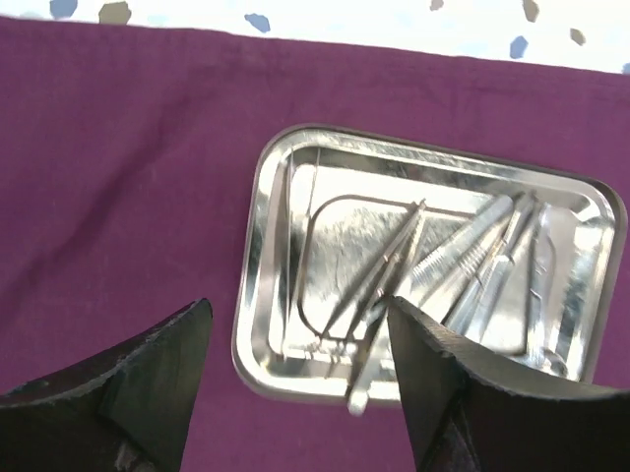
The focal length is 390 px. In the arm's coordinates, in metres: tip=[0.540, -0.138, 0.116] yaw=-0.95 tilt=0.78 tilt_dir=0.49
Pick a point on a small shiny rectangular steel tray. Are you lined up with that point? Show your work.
Small shiny rectangular steel tray: at (336, 192)
Spot straight below the gripper: (287, 269)
Offset right in the image ≈ 0.030 m
Offset up in the image ≈ 0.047 m
Image right, in the arm's axes = (cos(yaw), sin(yaw)) = (cos(-0.95), sin(-0.95)) = (0.582, -0.813)
Image up, in the arm's axes = (-sin(yaw), cos(yaw)) = (0.813, 0.582)
Move = offset right × image right + offset up × image up = 0.030 × (0.582, -0.813) + 0.047 × (0.813, 0.582) = (0.056, 0.003) m
Goal = tip + move = (0.540, -0.138) + (0.056, 0.003) = (0.596, -0.135) m
Length of the move = √(0.056² + 0.003²) = 0.056 m
Lined up (within 0.02 m)? 0.056 ≥ 0.02, so no
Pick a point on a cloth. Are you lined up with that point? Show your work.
Cloth: at (136, 130)
Spot straight below the gripper: (287, 269)
Offset right in the image ≈ -0.085 m
Offset up in the image ≈ 0.080 m
Image right, in the arm's axes = (cos(yaw), sin(yaw)) = (cos(-0.95), sin(-0.95)) = (0.582, -0.813)
Image up, in the arm's axes = (-sin(yaw), cos(yaw)) = (0.813, 0.582)
Move = offset right × image right + offset up × image up = -0.085 × (0.582, -0.813) + 0.080 × (0.813, 0.582) = (0.016, 0.116) m
Goal = tip + move = (0.540, -0.138) + (0.016, 0.116) = (0.556, -0.022) m
Length of the move = √(0.016² + 0.116²) = 0.117 m
Lined up (within 0.02 m)? 0.117 ≥ 0.02, so no
